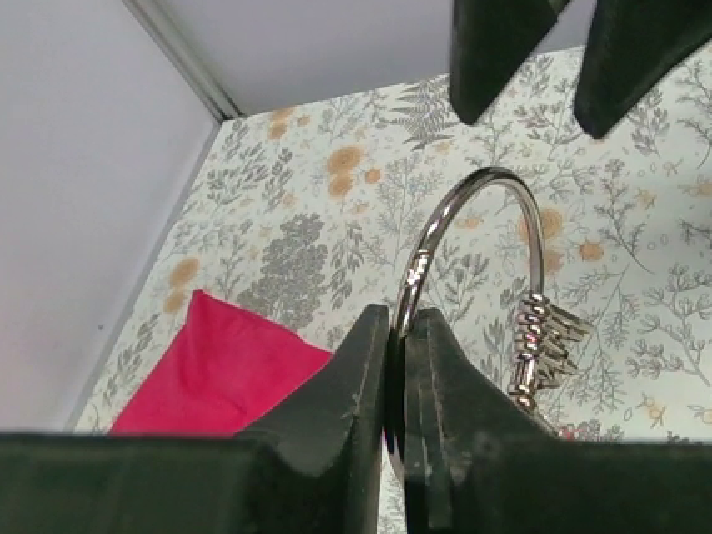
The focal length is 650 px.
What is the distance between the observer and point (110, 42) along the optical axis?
2.601ft

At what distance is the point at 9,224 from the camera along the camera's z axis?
26.39 inches

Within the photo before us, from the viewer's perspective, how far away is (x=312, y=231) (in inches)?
27.29

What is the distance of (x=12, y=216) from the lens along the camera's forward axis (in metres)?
0.67

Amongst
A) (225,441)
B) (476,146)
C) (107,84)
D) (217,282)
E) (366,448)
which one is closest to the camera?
(225,441)

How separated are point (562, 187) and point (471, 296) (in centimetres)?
13.4

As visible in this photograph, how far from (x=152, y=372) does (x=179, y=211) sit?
0.805 feet

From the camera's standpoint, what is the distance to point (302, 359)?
0.57 metres

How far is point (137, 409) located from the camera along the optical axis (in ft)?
2.07

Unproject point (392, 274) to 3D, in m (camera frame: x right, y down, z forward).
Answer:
(0.035, 0.007, 0.606)

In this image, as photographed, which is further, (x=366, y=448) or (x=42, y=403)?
(x=42, y=403)

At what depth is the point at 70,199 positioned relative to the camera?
733 millimetres

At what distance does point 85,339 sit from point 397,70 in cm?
49.0

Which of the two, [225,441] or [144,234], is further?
[144,234]

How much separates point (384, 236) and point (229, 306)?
6.67 inches

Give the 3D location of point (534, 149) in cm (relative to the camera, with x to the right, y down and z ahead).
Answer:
(17.4, -11.5, 61.7)

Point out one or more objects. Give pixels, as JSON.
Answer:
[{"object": "keyring", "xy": [449, 207]}]

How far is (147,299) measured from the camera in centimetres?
75.1
